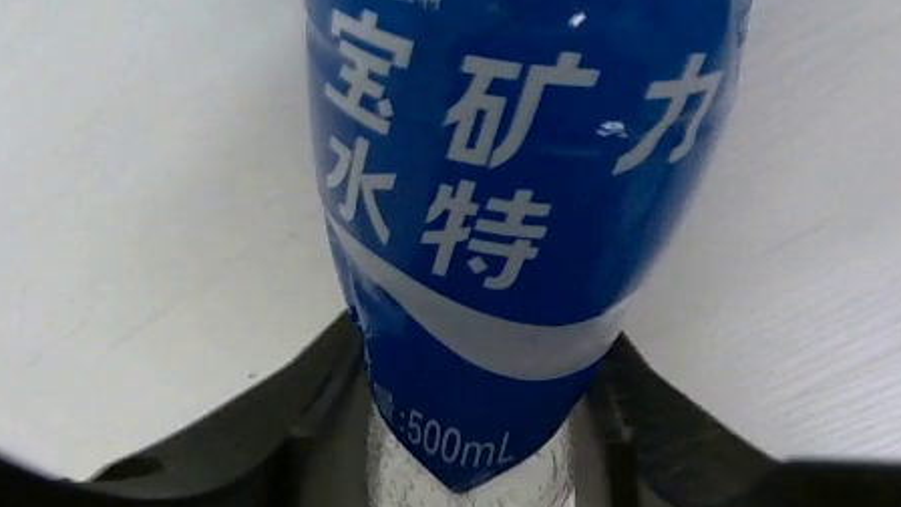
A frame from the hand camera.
the blue-label bottle at x=515, y=145 distance from lens (inches) = 3.6
